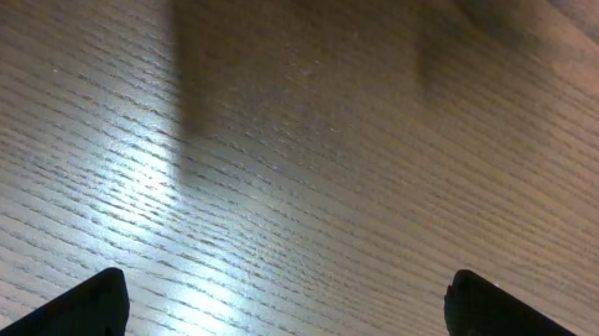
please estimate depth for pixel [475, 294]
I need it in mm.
85
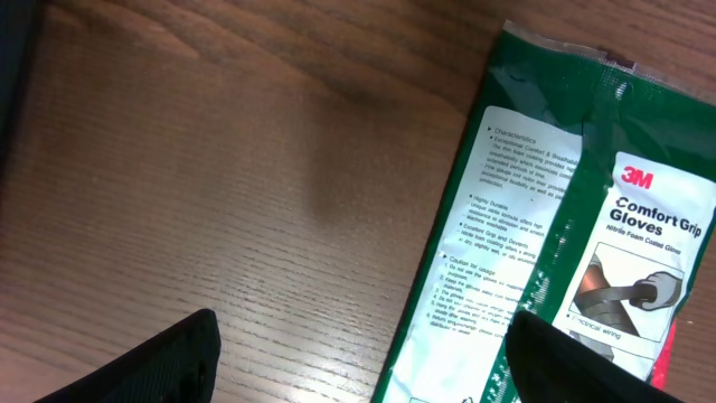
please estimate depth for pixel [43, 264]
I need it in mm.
193
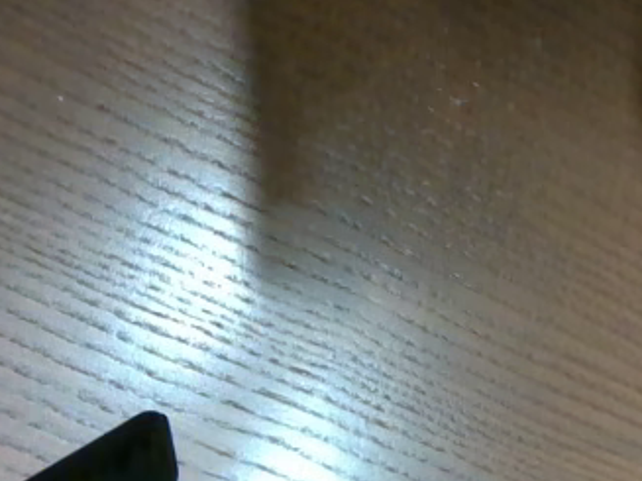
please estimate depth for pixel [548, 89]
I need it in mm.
131
